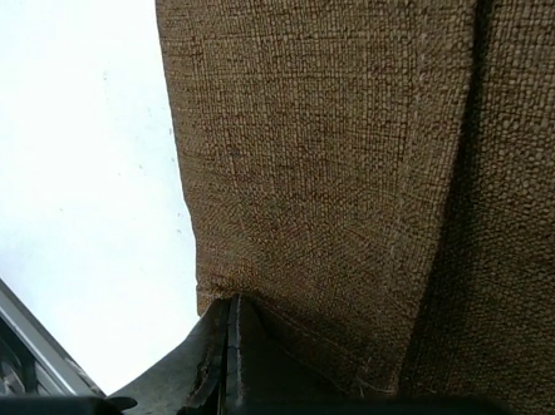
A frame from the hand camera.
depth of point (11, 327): 29.2 cm
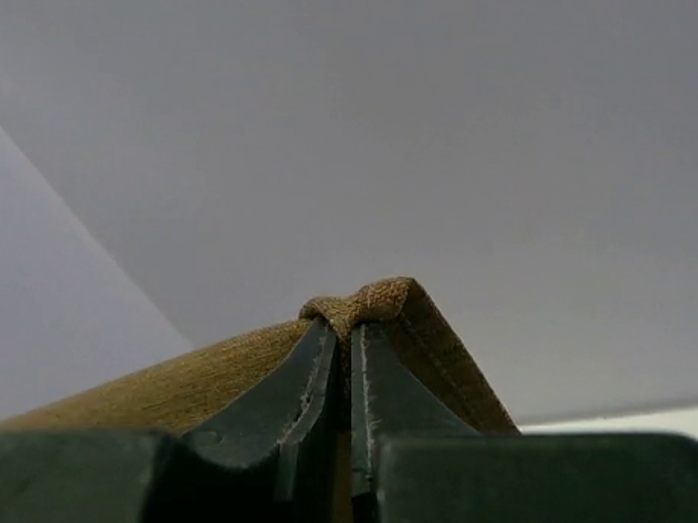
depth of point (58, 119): 86.0 cm
